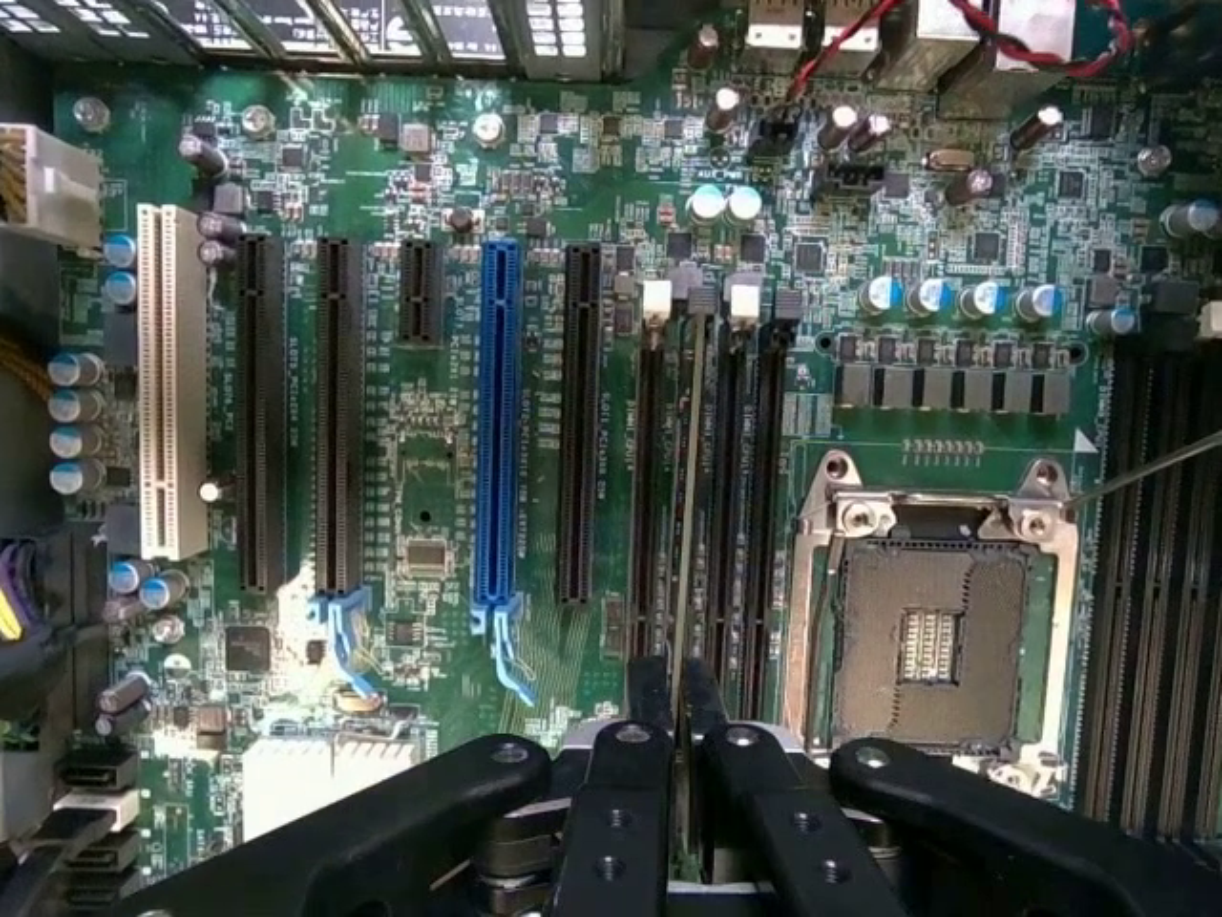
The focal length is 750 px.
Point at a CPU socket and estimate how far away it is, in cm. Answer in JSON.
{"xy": [936, 629], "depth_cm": 19.9}
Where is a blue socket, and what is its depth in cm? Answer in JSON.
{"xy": [501, 421], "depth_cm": 18.7}
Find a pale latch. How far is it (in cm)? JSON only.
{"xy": [657, 298], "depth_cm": 17.6}
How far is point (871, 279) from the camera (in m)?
0.19
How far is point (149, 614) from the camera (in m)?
0.20
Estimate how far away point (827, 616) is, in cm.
19.8
